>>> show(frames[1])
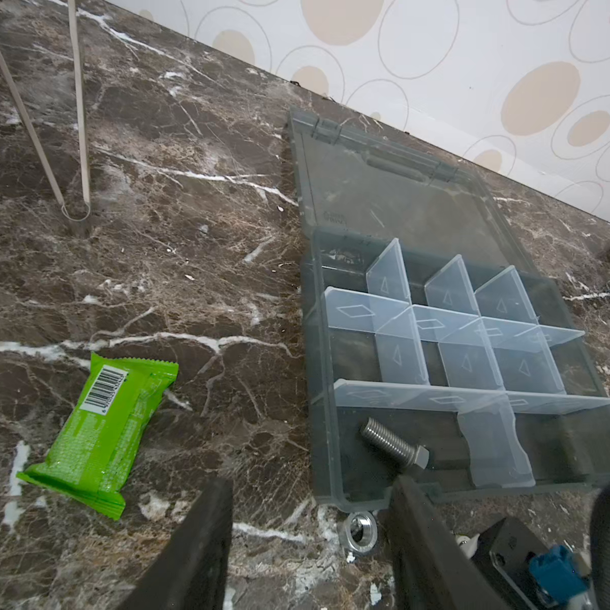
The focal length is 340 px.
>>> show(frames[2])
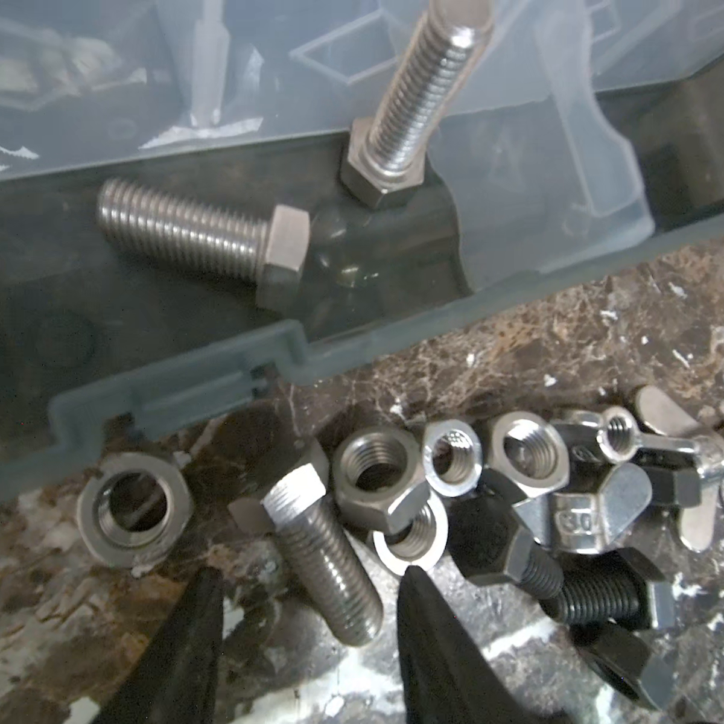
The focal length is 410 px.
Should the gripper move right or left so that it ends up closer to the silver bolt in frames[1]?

Right.

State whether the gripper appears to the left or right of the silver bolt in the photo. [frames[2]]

Right.

